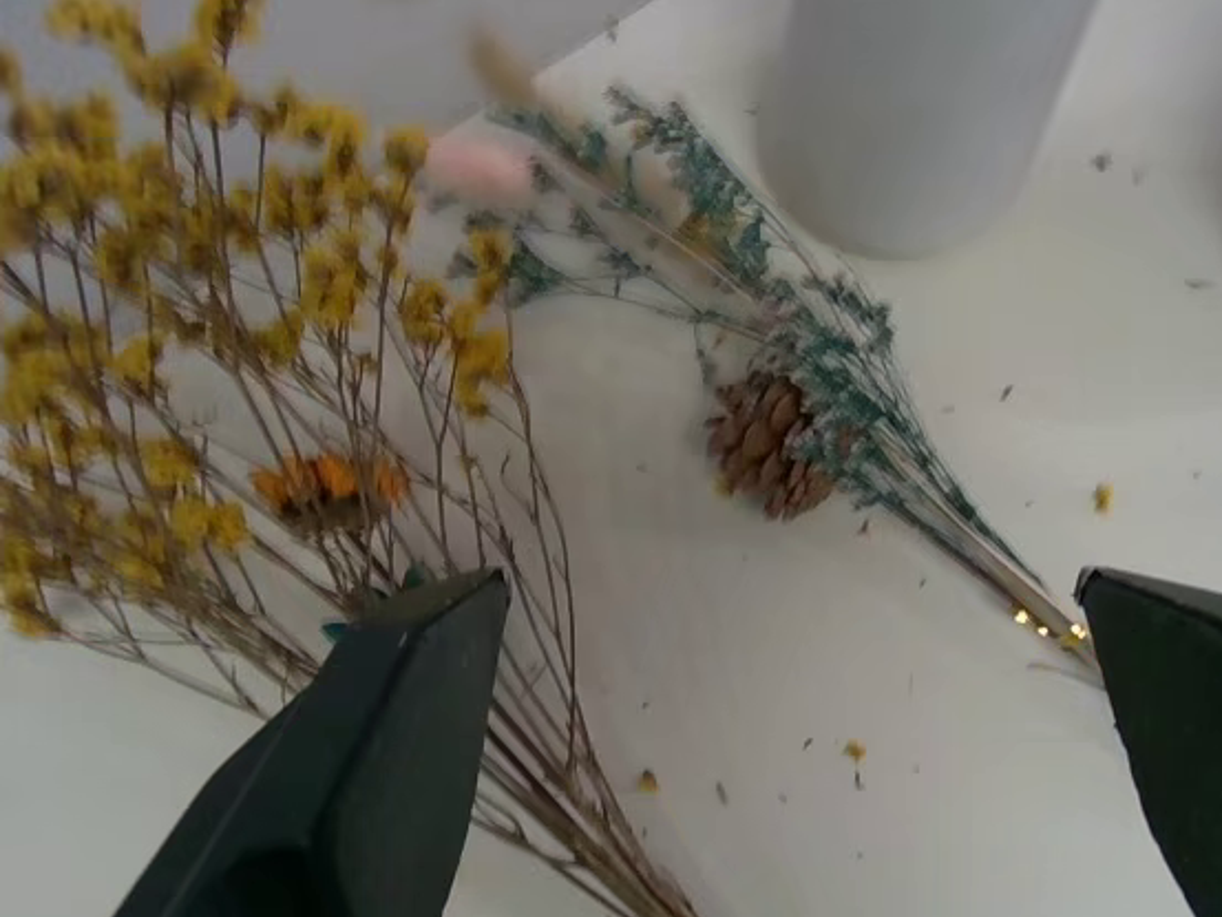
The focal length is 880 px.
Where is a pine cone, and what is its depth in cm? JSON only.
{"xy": [763, 416], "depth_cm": 23.7}
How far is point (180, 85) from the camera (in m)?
0.164
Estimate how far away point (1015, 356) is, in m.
0.265
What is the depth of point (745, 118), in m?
0.288
